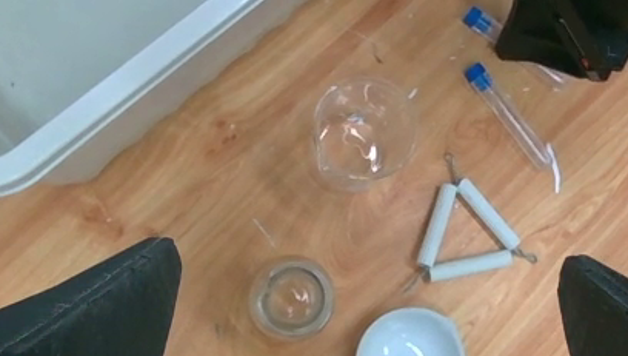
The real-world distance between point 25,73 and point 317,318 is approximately 22.9 cm.
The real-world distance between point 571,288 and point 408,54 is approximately 32.1 cm.
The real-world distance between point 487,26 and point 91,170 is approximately 26.8 cm.
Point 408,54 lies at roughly 43.9 cm from the camera.
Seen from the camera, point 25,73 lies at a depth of 41.4 cm.
